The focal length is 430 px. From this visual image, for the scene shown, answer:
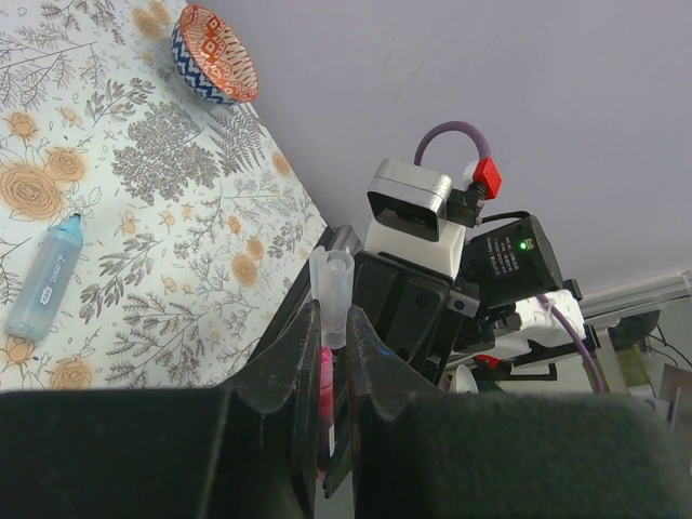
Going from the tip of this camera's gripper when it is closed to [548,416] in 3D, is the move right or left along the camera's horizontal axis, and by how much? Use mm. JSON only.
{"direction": "right", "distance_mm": 18}

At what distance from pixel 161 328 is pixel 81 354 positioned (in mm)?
72

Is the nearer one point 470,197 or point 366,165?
point 470,197

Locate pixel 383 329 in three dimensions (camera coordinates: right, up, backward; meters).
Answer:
(0.027, -0.038, -0.247)

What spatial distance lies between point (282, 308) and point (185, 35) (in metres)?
0.342

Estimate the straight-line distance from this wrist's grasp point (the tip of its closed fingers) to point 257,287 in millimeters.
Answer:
355

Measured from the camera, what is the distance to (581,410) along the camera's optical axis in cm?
3.3

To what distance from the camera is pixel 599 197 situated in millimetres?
617

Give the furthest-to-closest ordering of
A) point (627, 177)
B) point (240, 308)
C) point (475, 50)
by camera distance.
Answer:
1. point (627, 177)
2. point (475, 50)
3. point (240, 308)

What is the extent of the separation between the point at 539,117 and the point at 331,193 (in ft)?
1.087

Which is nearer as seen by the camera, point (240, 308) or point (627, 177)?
point (240, 308)

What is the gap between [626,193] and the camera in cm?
60.4

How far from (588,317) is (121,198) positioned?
0.699 m

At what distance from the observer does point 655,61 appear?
50.7cm

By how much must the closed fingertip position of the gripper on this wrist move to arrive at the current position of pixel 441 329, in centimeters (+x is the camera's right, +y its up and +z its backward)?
(6.5, -2.2, -10.9)

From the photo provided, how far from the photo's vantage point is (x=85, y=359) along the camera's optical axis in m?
0.303

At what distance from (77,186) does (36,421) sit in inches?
14.57

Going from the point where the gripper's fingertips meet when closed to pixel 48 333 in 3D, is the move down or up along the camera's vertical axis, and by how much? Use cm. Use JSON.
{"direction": "down", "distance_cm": 3.0}

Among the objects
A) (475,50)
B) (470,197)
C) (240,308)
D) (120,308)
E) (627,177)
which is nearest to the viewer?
(470,197)

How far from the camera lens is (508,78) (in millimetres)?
560

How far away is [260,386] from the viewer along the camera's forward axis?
0.078 meters

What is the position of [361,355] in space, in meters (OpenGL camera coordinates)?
(0.005, -0.021, -0.096)

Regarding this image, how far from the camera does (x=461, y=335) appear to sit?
0.362m

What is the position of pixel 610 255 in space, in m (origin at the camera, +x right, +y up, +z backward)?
(0.432, 0.012, -0.665)

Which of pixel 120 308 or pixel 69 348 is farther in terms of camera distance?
pixel 120 308

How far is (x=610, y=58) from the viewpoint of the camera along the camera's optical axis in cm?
51.7

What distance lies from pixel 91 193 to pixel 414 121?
44.5 cm
